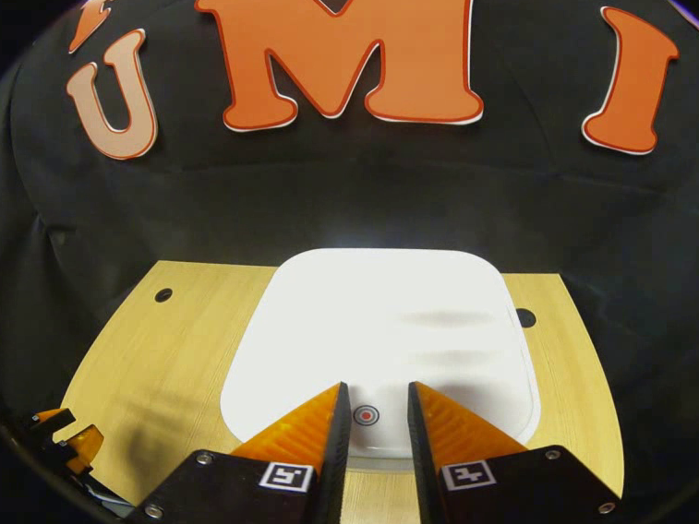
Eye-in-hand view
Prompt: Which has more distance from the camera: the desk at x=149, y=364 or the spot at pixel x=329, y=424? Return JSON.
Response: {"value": "desk at x=149, y=364"}

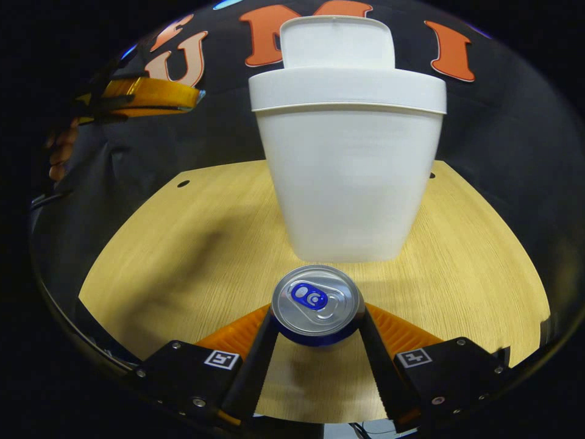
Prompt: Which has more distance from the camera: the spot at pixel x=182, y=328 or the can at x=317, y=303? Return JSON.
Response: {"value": "spot at pixel x=182, y=328"}

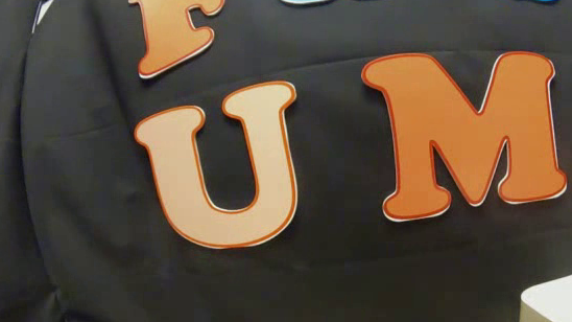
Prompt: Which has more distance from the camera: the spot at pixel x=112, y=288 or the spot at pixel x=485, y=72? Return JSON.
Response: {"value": "spot at pixel x=112, y=288"}

